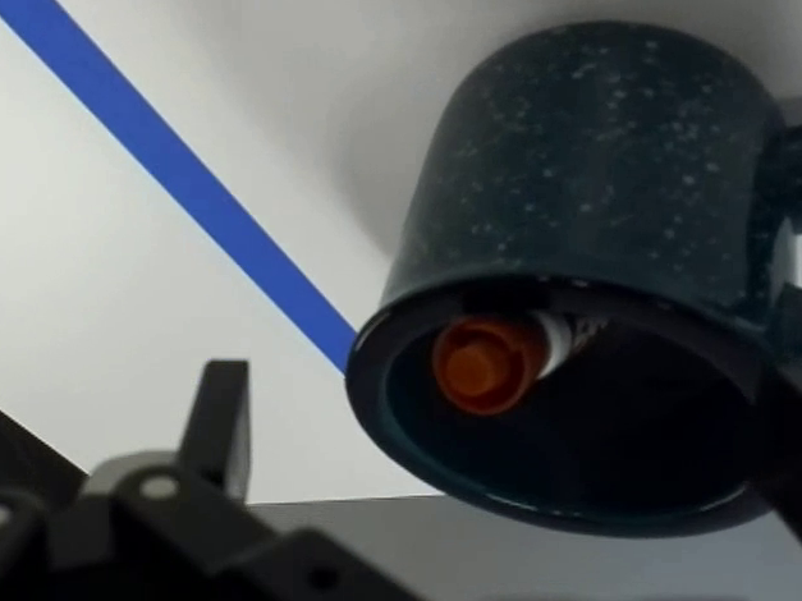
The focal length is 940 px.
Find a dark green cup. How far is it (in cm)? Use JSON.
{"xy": [623, 186], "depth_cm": 18.9}
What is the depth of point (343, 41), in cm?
26.2
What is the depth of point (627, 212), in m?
0.184
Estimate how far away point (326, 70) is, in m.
0.272
